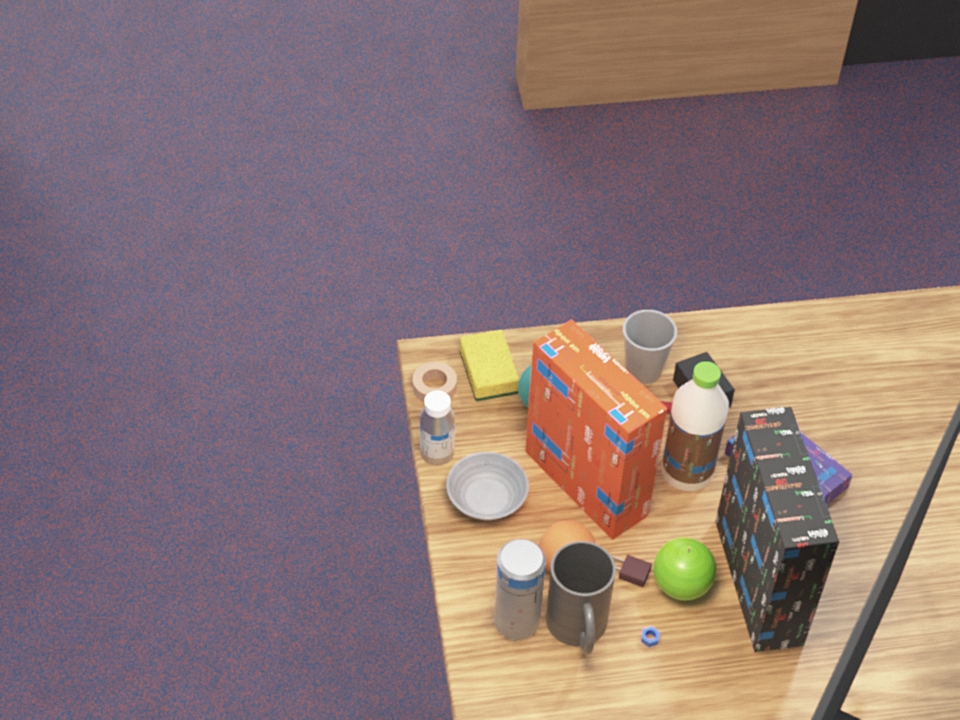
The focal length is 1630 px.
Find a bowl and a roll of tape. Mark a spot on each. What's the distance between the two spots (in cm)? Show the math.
Bowl: at (487, 485), depth ≈ 198.5 cm
Roll of tape: at (433, 373), depth ≈ 208.9 cm
Difference in the image plane ≈ 15.2 cm
Depth difference = 208.9 − 198.5 = 10.4 cm
Straight-line distance = √(difference in the image plane² + depth difference²) = √(15.2² + 10.4²) = 18.4 cm
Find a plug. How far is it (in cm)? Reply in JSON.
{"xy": [633, 570], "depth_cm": 189.6}
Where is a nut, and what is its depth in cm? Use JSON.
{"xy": [650, 632], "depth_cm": 185.6}
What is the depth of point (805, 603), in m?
1.779
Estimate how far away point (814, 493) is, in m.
1.730
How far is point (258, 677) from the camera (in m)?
2.858
